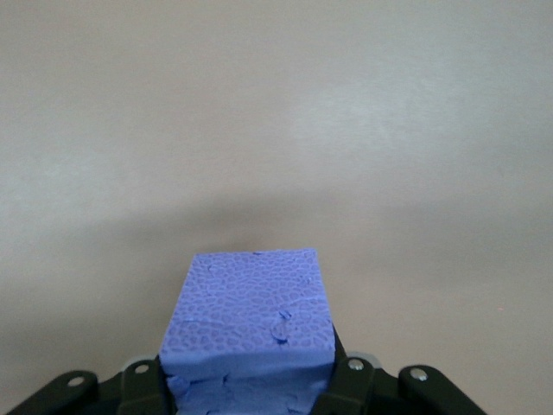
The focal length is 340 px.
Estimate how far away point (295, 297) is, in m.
0.132
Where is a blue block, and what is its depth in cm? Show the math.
Location: (248, 343)
Edges: (164, 337), (333, 330)
Apparent size = sqrt((333 - 164)^2 + (337 - 330)^2) = 169 px
Physical size: about 5.9 cm
Depth = focal length * physical size / apparent size = 340 * 5.9 / 169 = 11.9 cm
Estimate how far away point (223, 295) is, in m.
0.134
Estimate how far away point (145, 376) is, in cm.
10.7
